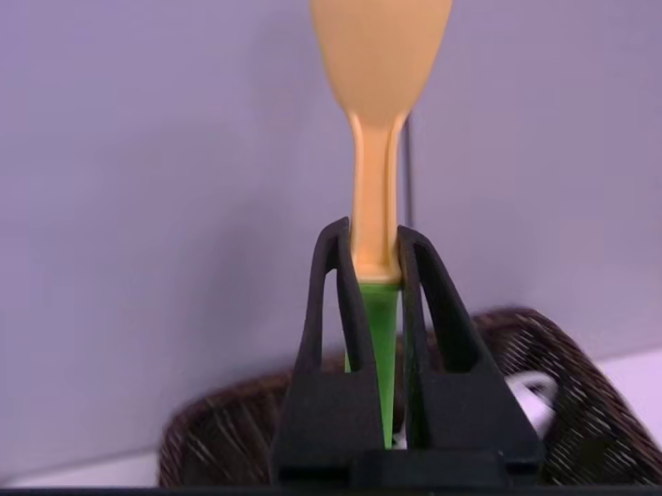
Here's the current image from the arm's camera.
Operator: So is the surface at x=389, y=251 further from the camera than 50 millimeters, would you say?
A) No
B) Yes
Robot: B
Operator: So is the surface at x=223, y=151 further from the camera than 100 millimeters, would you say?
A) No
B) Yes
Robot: B
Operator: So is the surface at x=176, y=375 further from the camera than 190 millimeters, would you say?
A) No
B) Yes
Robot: B
